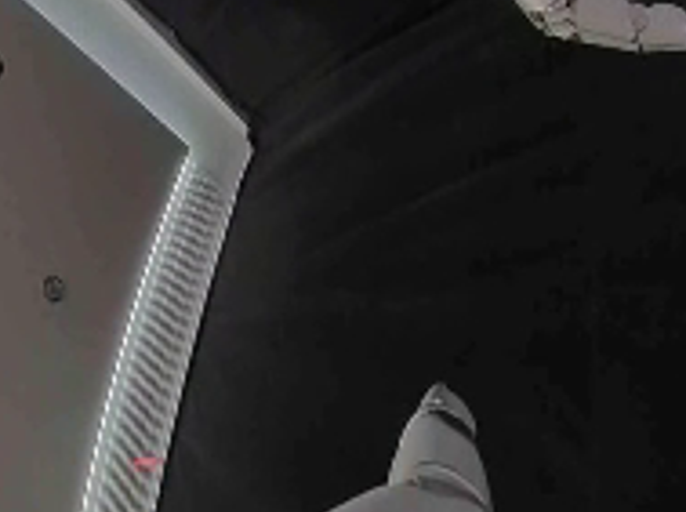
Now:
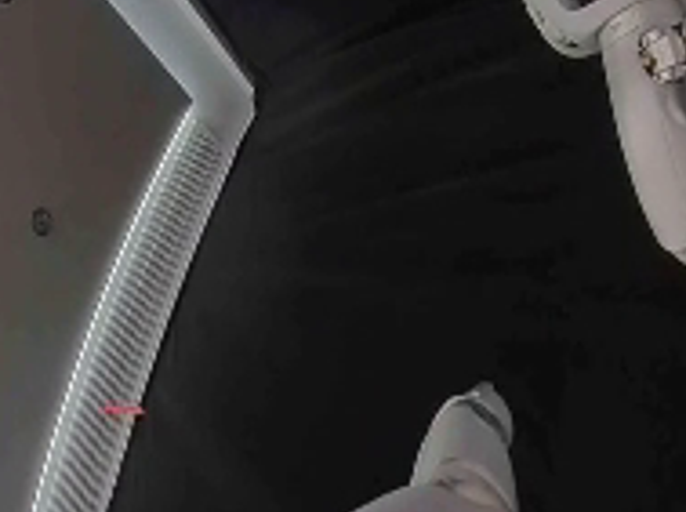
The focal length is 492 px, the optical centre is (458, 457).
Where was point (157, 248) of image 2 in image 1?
[169, 299]
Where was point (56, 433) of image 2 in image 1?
[86, 496]
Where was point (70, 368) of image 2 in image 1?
[95, 429]
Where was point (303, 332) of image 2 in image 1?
[323, 360]
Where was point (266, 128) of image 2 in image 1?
[265, 164]
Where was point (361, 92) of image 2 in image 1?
[355, 114]
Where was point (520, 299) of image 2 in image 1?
[539, 294]
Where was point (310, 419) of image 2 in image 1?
[339, 445]
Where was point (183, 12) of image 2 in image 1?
[170, 63]
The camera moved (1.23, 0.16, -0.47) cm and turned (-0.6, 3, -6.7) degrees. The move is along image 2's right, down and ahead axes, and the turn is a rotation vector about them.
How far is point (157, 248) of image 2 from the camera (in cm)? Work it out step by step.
In image 1: (169, 299)
Lens distortion: too large to triangulate
Depth by eye ≈ 125.2 cm
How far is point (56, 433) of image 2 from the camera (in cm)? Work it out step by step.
In image 1: (86, 496)
Lens distortion: too large to triangulate
Depth by eye ≈ 105.4 cm
